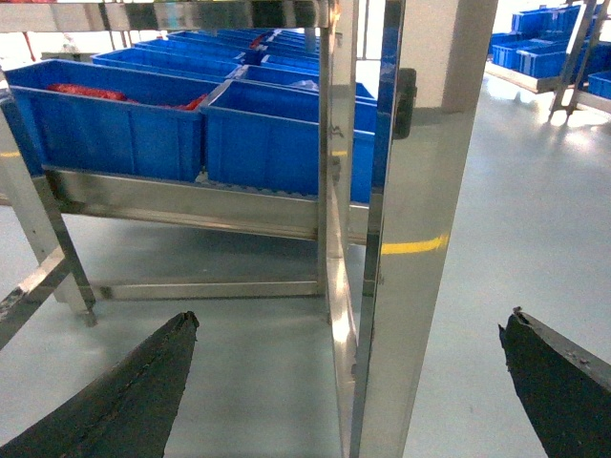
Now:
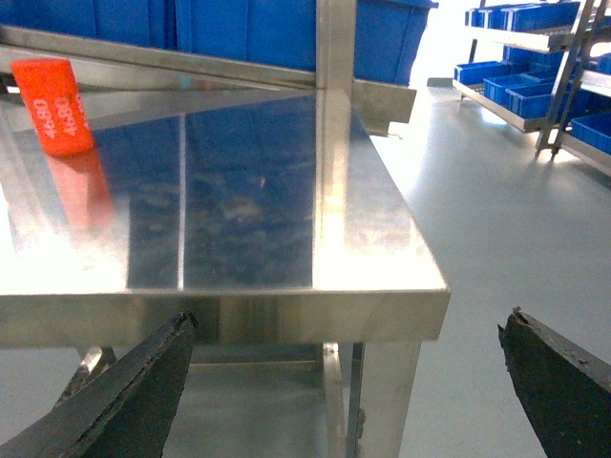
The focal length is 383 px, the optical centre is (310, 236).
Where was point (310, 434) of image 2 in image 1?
[312, 357]
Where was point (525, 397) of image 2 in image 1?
on the gripper
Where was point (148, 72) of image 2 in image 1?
out of view
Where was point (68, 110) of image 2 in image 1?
out of view
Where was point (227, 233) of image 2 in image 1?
out of view
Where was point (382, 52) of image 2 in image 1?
out of view
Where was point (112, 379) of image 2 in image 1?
on the gripper
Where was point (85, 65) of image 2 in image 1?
out of view
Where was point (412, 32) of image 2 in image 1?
out of view
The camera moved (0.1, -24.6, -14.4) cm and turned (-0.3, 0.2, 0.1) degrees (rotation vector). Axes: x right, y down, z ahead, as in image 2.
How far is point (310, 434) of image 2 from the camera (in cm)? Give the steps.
Same point in image 1: (312, 357)
Lens distortion: small
With the camera's turn undone = (312, 357) rotated by (0.3, -0.2, -0.1) degrees = (311, 355)
Disparity in y = 355 − 434 = -79 px
Pixels from centre = 355 − 236 = 119 px
Depth = (focal length × move down − pixels from centre × move ahead) / disparity = (383 × (-24.6) − 119 × (-14.4)) / (-79) = (-9421.8 − (-1713.6)) / (-79) = -7708.2 / (-79) = 97.6 cm
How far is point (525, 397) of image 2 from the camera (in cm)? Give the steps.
Same point in image 1: it moves with the camera, so can't triangulate
Estimated depth ≈ 8.9 cm
